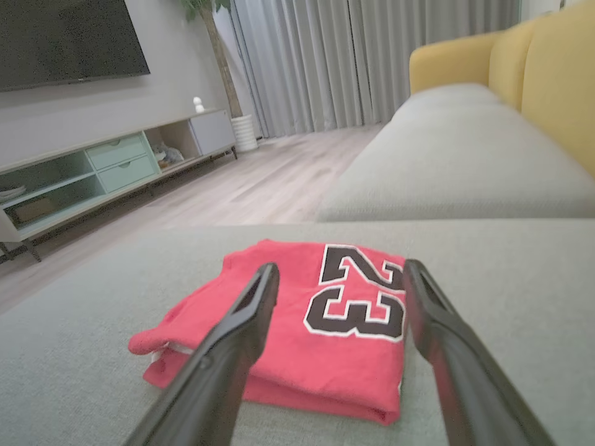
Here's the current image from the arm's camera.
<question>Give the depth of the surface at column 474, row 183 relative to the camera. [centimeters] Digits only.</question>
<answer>54.8</answer>
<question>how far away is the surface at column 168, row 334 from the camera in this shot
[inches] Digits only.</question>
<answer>9.3</answer>
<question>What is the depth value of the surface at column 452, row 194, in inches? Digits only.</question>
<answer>21.3</answer>
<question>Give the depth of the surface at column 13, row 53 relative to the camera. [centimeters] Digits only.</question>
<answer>189.8</answer>
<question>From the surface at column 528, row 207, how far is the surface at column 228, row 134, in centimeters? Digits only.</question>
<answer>291.6</answer>
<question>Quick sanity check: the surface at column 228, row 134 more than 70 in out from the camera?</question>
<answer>yes</answer>
